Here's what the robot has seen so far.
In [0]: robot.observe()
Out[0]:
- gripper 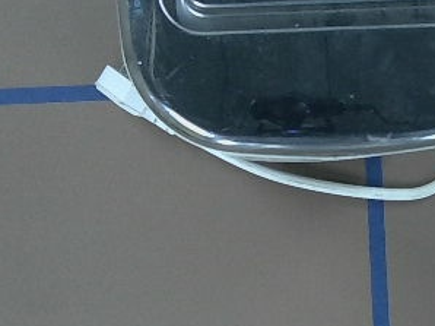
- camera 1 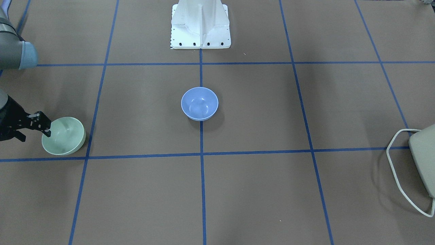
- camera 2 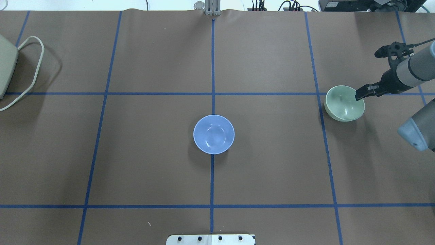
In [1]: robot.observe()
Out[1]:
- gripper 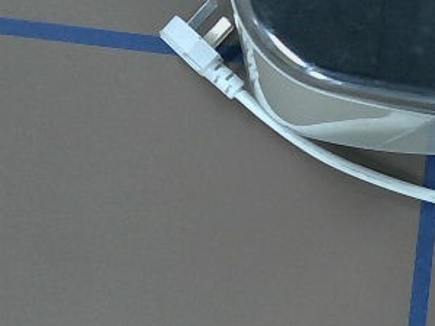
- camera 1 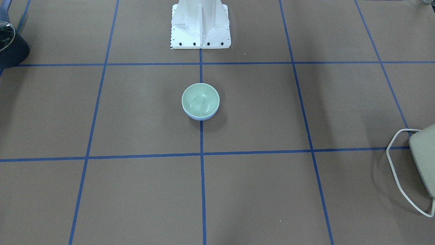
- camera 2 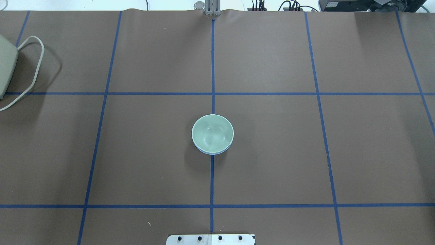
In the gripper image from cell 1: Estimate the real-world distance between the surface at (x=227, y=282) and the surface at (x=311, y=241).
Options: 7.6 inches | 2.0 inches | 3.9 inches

2.0 inches

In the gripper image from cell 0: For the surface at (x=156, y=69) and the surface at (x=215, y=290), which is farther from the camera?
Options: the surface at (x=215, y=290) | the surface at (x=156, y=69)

the surface at (x=215, y=290)

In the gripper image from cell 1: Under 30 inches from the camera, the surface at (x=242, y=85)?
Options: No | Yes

Yes

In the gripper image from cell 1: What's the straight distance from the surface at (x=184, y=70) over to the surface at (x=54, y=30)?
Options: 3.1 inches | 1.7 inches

3.1 inches

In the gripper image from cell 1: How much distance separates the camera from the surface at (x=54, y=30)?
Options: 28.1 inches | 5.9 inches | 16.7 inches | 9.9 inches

16.7 inches

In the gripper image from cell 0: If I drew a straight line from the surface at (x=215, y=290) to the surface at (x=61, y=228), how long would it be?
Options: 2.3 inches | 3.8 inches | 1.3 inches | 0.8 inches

3.8 inches

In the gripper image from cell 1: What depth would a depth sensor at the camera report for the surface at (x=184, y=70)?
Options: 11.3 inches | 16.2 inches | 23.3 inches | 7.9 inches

16.2 inches

